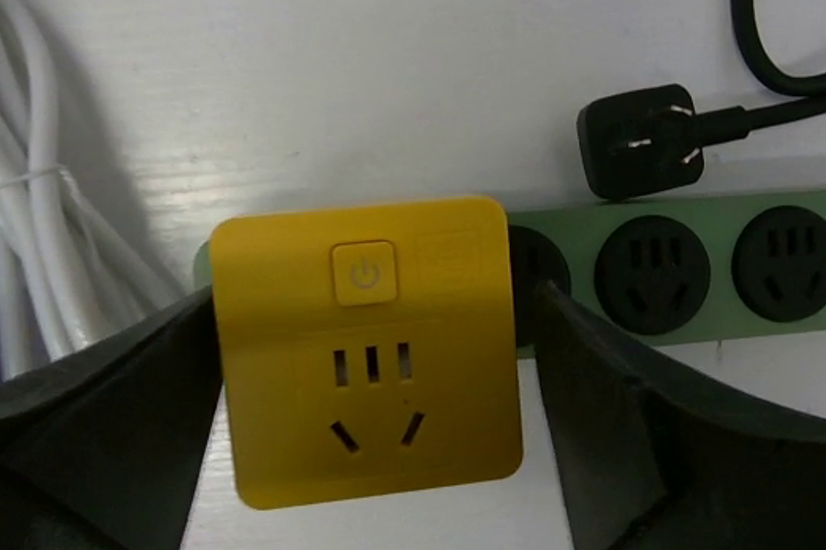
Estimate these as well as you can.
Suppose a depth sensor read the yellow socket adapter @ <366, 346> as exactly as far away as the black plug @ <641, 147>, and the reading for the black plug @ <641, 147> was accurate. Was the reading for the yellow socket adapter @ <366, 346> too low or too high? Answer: Too high.
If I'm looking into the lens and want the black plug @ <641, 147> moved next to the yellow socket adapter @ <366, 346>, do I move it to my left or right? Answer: Right.
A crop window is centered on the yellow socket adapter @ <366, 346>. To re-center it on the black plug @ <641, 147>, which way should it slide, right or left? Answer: Right.
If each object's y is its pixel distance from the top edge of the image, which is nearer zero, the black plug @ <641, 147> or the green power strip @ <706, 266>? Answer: The black plug.
